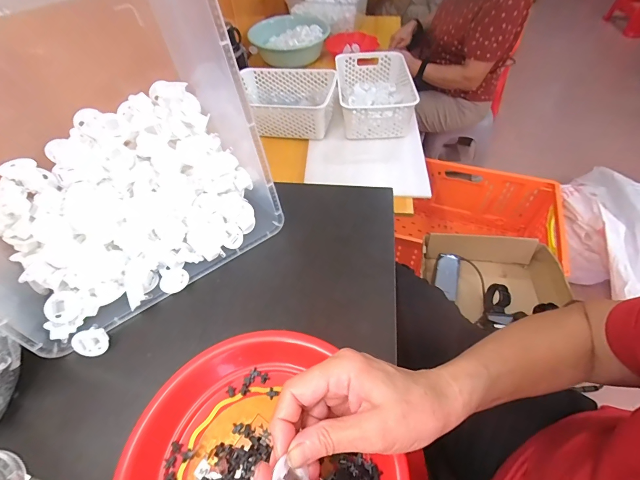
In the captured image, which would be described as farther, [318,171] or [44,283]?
[318,171]

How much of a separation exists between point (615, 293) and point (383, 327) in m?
0.92

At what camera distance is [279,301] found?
0.40m

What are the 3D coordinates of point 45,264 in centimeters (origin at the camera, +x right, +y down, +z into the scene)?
(-29.7, 2.7, 35.9)

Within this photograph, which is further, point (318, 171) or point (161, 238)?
point (318, 171)

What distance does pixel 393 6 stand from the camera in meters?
1.98

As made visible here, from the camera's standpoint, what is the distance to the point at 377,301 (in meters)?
0.38

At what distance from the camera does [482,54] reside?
3.361ft

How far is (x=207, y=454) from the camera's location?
293 mm

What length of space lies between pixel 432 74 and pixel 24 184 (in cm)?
117.6

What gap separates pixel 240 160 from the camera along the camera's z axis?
43.1 cm

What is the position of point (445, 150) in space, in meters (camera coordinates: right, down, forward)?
(0.645, -0.461, 1.706)

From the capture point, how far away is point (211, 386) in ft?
1.07

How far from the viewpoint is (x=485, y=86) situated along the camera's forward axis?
3.905 feet

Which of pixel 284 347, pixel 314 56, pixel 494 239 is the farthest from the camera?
pixel 314 56

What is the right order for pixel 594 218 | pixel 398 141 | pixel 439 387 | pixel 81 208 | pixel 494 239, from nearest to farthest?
pixel 439 387 < pixel 81 208 < pixel 494 239 < pixel 398 141 < pixel 594 218

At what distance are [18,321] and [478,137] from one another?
1.61 m

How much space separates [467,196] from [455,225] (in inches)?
6.18

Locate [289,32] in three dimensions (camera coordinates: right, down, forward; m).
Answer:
(-0.114, -0.786, 1.255)

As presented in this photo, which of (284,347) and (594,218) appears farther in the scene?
(594,218)

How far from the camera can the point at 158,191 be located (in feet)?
1.32

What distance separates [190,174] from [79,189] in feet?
0.40

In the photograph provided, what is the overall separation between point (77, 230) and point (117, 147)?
0.344ft
